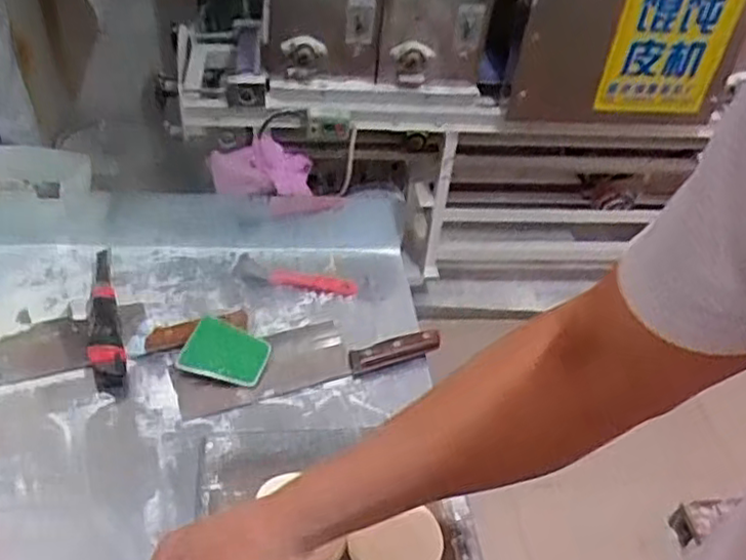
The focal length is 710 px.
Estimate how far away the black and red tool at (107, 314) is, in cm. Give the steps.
Edges: (96, 253), (120, 396)
Actual span across the line of sight ≈ 17.6 cm
Span in the image = √((120 − 96)² + (396 − 253)²) = 145 px
Depth = focal length × actual span ÷ span in the image = 710 × 17.6 ÷ 145 = 86.2 cm
